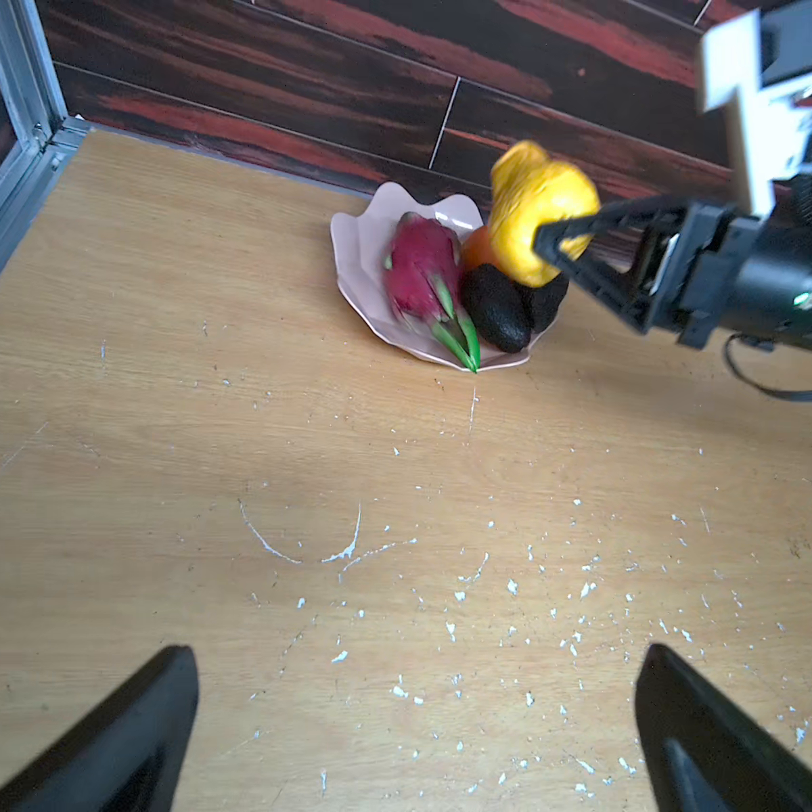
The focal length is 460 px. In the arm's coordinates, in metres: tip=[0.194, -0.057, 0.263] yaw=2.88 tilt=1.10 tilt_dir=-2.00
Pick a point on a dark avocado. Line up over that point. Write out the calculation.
Dark avocado: pixel (492, 300)
Where the gripper would land: (281, 721)
Error right in the picture ≈ 0.139 m
Error up in the picture ≈ 0.307 m
Picture right, in the arm's axes = (cos(yaw), sin(yaw)) = (cos(2.88), sin(2.88)) = (-0.966, 0.259)
Picture up, in the arm's axes = (-sin(yaw), cos(yaw)) = (-0.259, -0.966)
Move = error right × picture right + error up × picture up = 0.139 × (-0.966, 0.259) + 0.307 × (-0.259, -0.966) = (-0.214, -0.261) m
New position = tip + move = (0.194, -0.057) + (-0.214, -0.261) = (-0.020, -0.318) m
Distance to move = √((-0.214)² + (-0.261)²) = 0.338 m
Lined up already (within 0.02 m)? 0.338 ≥ 0.02, so no
